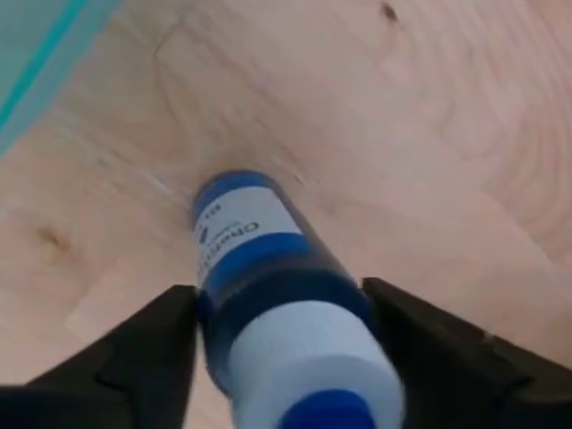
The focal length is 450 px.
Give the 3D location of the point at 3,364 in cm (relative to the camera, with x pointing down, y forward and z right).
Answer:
(5.6, 15.7, -10.6)

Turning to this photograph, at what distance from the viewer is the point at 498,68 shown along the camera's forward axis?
0.539 feet

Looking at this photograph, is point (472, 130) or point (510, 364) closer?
point (510, 364)

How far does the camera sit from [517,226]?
0.190m

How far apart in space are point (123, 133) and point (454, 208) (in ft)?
0.411

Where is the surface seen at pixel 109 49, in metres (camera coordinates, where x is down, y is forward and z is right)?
(-0.050, 0.130, -0.053)

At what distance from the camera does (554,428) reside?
53 millimetres

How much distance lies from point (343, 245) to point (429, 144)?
0.157 ft

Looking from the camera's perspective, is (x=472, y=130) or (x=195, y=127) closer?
(x=195, y=127)

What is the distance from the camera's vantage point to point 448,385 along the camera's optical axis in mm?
72

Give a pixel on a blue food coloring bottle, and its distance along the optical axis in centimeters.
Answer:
[270,279], 8.2 centimeters

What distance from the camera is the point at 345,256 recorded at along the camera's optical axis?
0.176m

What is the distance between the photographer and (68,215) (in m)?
0.144

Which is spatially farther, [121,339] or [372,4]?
[372,4]

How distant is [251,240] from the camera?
98 millimetres

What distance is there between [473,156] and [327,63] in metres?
0.067

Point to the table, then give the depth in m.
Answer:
(458, 119), 0.167 m

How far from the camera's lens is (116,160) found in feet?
0.466

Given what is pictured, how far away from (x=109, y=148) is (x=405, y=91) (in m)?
0.101
